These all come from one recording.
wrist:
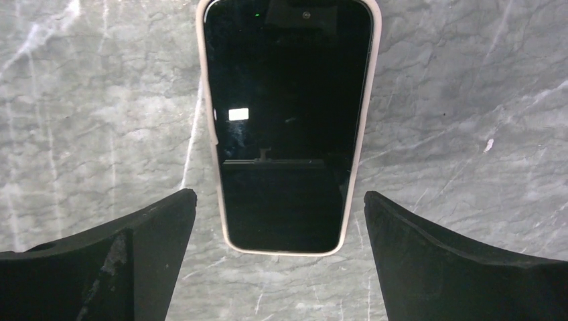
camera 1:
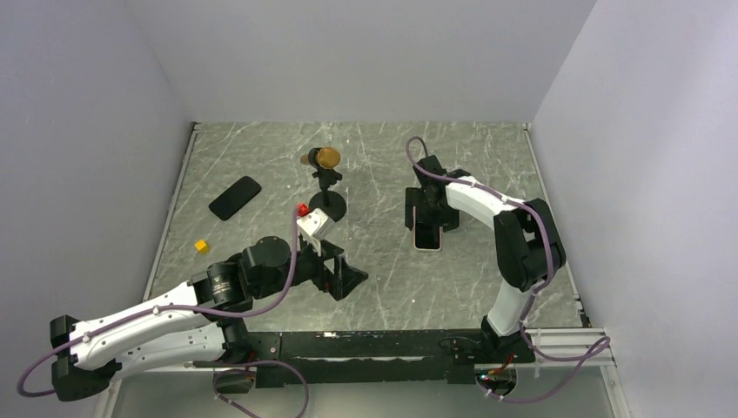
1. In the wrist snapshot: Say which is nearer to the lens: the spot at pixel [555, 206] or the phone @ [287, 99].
The phone @ [287, 99].
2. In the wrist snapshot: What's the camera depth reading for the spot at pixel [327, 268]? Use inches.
About 8.5 in.
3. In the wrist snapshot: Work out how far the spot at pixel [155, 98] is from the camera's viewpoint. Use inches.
About 5.8 in.
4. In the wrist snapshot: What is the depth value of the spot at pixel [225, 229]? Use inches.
About 7.0 in.
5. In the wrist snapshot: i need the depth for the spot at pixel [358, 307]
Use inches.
About 9.5 in.
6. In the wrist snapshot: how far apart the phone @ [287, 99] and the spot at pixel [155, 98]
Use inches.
About 2.7 in.
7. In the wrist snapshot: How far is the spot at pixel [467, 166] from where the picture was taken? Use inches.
About 6.5 in.
